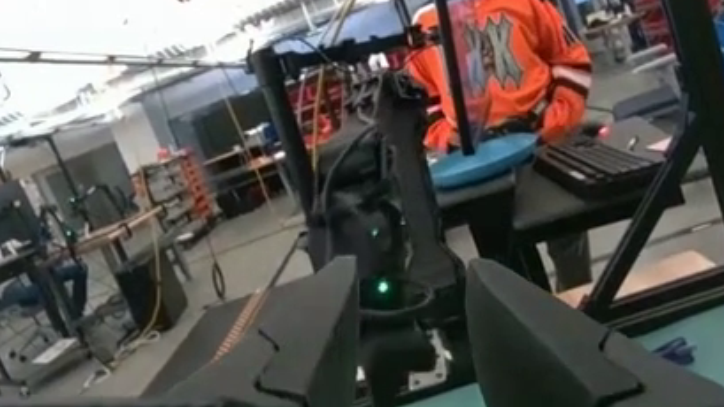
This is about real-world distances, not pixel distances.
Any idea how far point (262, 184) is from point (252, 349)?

roughly 543 cm

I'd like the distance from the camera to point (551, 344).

roughly 7 cm

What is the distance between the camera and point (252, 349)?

roughly 7 cm

